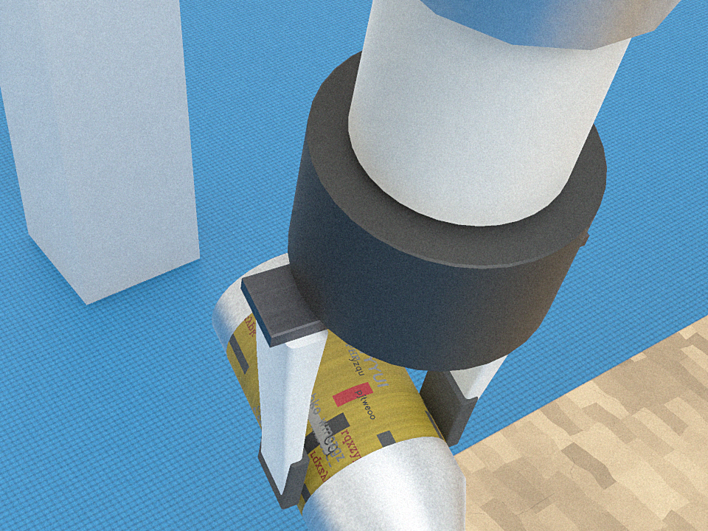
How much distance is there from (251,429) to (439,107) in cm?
159.2

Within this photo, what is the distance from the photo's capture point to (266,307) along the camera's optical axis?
0.334m

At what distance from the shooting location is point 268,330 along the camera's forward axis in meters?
0.331

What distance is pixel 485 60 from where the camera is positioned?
25.2 cm

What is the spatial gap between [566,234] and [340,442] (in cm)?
14.9

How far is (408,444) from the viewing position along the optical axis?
42.2cm

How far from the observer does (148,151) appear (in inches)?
75.88

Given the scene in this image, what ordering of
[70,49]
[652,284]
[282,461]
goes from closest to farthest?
[282,461] < [70,49] < [652,284]

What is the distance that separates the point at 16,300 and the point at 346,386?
5.562 ft

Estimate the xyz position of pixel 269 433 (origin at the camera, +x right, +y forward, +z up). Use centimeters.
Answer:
(-2.7, 40.7, -5.5)

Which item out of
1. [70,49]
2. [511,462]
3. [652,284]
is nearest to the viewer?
[511,462]

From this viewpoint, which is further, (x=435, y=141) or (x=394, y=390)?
(x=394, y=390)

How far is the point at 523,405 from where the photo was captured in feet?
6.145

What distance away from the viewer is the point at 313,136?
1.008 ft

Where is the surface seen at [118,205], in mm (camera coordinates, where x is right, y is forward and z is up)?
(-368, 1950, 94)

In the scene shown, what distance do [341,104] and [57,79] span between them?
1.519 m

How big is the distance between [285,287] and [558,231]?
0.079 m

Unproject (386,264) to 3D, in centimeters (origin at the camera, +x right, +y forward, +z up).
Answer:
(0.8, 29.8, 0.0)

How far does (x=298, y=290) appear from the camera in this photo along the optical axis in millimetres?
339

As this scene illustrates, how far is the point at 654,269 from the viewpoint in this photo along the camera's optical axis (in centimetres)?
212.2

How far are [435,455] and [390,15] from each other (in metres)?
0.200

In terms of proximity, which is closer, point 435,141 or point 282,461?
point 435,141

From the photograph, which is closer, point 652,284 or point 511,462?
point 511,462
